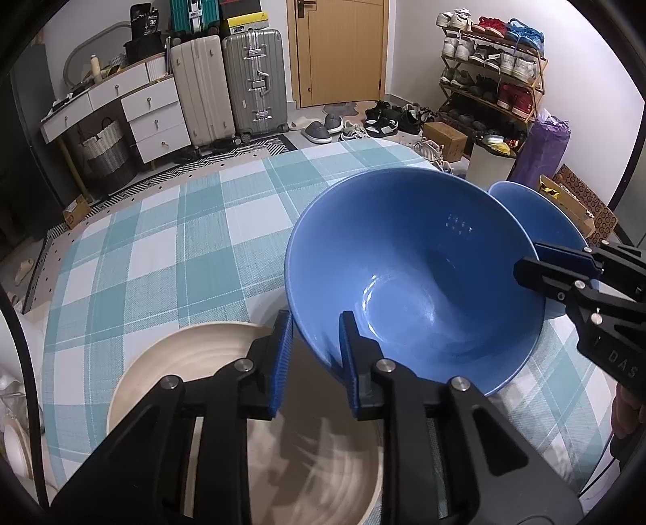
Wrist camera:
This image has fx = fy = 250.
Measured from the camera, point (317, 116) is seven feet away.
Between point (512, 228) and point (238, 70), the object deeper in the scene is point (238, 70).
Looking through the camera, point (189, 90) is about four feet away.
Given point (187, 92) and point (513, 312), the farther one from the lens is point (187, 92).
